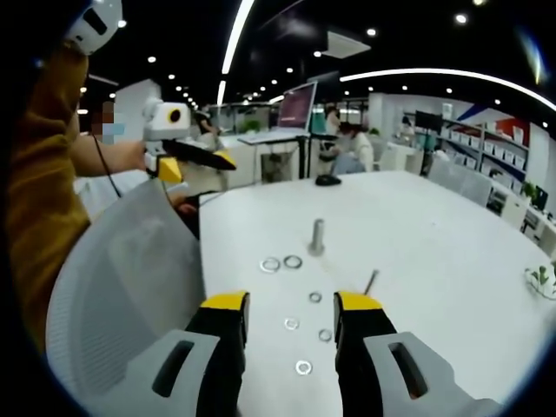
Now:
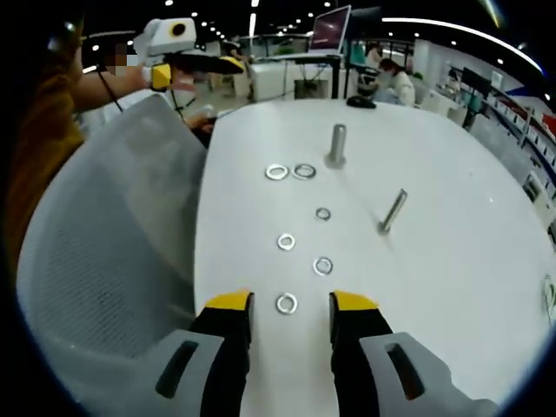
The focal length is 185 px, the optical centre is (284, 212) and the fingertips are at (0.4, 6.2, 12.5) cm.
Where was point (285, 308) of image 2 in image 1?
[303, 371]
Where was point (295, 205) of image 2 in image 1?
[291, 293]
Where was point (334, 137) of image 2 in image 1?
[315, 231]
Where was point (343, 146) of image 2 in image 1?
[322, 236]
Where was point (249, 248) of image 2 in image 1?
[262, 332]
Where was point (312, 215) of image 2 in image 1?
[306, 299]
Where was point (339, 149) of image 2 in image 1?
[319, 240]
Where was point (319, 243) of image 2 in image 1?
[317, 320]
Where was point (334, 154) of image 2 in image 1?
[315, 244]
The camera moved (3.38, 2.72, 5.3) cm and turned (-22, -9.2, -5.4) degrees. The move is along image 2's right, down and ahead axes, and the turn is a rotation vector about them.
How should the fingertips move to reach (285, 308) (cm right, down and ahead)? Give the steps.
In image 1: (303, 371)
Lens distortion: noticeable, but triangulation still works here
With the camera's turn undone = (303, 371) rotated by (22, 9.2, 5.4) degrees = (317, 278)
Parallax in x = 317 − 285 = 32 px
Pixels from centre = 317 − 284 = 33 px
Depth = (focal length × move right − pixels from centre × move ahead) ÷ parallax = (185 × 3.38 − 33 × 5.3) ÷ 32 = (625.3 − 174.9) ÷ 32 = 450.4 ÷ 32 = 14.1 cm
Right of the camera ≈ 0.1 cm
Down from the camera ≈ 8.2 cm
From the fingertips = (right, down, depth) − fingertips = (0.1, 8.2, 14.1) − (0.4, 6.2, 12.5) = (-0.3, 2.0, 1.6) cm
If I closed now, would that point be between the fingertips? no
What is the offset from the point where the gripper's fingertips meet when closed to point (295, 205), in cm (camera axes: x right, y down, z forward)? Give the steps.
In image 1: (291, 293)
Lens distortion: small
With the camera's turn undone = (291, 293) rotated by (22, 9.2, 5.4) degrees = (316, 220)
Parallax in x = 316 − 295 = 21 px
Pixels from centre = 316 − 284 = 32 px
Depth = (focal length × move right − pixels from centre × move ahead) ÷ parallax = (185 × 3.38 − 32 × 5.3) ÷ 21 = (625.3 − 169.6) ÷ 21 = 455.7 ÷ 21 = 21.7 cm
Right of the camera = (x − centre x) × depth ÷ focal length = (295 − 284) × 21.7 ÷ 185 = 1.3 cm
Down from the camera = (y − centre y) × depth ÷ focal length = (205 − 212) × 21.7 ÷ 185 = -0.8 cm
From the fingertips = (right, down, depth) − fingertips = (1.3, -0.8, 21.7) − (0.4, 6.2, 12.5) = (0.9, -7.0, 9.2) cm
If I closed now, would that point be between the fingertips? no
